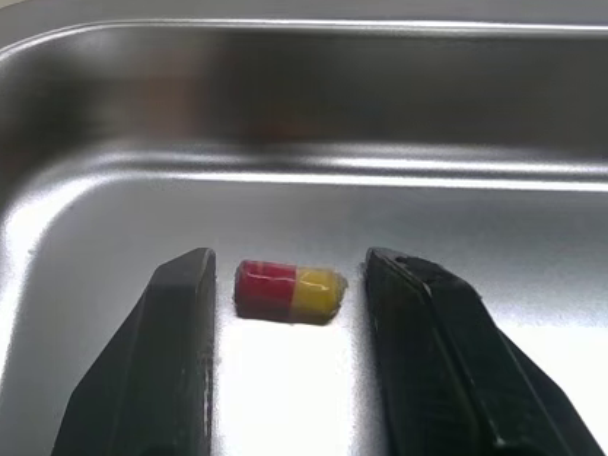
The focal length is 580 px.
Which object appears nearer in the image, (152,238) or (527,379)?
(527,379)

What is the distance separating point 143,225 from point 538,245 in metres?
0.075

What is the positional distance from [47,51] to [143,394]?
71mm

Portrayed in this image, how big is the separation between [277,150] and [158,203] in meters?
0.026

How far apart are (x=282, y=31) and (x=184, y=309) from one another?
0.184 feet

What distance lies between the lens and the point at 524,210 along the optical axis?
0.116m

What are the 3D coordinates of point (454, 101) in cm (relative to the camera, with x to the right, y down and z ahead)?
(2.9, -2.5, 11.4)

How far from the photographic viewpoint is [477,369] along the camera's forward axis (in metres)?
0.067

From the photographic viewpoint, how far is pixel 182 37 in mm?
104

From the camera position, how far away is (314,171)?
11.6 centimetres

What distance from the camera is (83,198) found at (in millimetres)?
109

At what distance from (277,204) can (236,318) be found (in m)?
0.024

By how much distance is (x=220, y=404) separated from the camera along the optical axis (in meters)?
0.095

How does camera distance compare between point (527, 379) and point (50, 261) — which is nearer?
point (527, 379)

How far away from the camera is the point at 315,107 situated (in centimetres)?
11.3

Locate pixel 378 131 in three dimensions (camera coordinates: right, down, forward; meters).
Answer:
(0.015, -0.019, 0.117)

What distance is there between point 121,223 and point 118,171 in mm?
12

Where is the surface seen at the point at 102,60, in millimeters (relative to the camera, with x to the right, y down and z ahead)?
(-38, -32, 105)

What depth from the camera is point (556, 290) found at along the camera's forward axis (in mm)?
108

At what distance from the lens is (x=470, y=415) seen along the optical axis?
0.208ft
